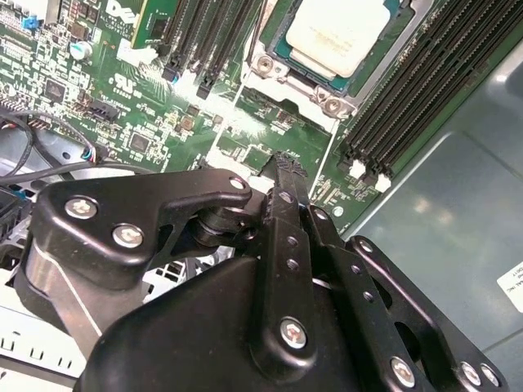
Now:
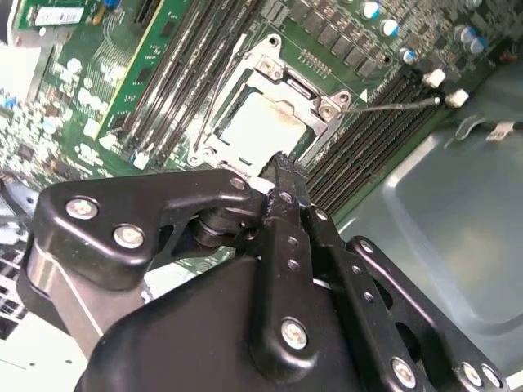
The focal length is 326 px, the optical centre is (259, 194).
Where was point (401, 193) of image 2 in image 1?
[518, 86]
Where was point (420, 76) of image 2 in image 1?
out of view
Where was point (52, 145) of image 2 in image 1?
[83, 79]
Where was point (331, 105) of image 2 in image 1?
out of view
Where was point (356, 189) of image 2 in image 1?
[450, 94]
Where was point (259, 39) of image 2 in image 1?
out of view
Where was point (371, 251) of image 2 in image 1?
on the gripper
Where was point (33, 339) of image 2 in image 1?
hidden
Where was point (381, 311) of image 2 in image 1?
on the gripper
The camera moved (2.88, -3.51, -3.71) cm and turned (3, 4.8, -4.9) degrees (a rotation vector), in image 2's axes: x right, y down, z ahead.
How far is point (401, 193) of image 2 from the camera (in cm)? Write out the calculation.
Same point in image 1: (518, 86)
Lens distortion: small
With the camera's turn undone = (518, 86) rotated by (-3, -4.8, 4.9) degrees = (480, 130)
Disparity in x = 480 - 401 = 79 px
Pixels from centre = 480 - 259 = 221 px
Depth = (focal length * move right - pixels from centre * move ahead) / disparity = (326 * 2.88 - 221 * (-3.71)) / 79 = (938.88 - (-819.91)) / 79 = 1758.79 / 79 = 22.3 cm
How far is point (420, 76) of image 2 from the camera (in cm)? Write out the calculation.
Same point in image 1: out of view, so can't triangulate
Estimated depth ≈ 18.8 cm
